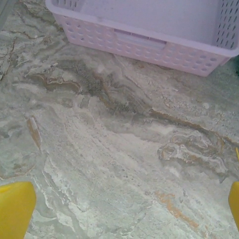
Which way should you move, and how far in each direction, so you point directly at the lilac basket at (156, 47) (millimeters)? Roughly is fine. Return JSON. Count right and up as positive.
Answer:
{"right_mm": 34, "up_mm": 46}
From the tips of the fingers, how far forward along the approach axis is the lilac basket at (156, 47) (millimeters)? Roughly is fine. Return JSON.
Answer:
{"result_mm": 217}
